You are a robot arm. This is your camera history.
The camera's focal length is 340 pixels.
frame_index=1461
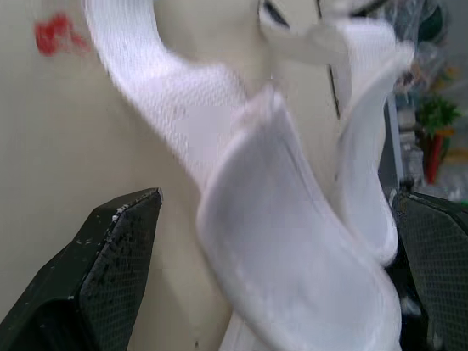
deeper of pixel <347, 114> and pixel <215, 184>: Pixel <347, 114>.
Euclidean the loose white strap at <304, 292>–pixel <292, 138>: 44 millimeters.
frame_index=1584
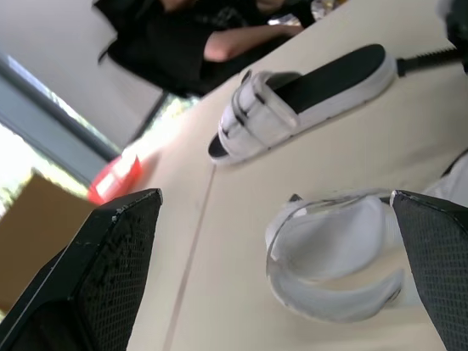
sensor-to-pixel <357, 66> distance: 344 millimeters.
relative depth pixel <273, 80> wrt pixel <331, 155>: 80 millimeters.
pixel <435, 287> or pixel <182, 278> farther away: Pixel <182, 278>.
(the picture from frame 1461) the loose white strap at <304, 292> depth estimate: 93 millimeters.
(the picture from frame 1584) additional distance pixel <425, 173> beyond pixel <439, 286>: 150 millimeters.
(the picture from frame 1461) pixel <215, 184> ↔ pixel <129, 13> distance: 55 millimeters.
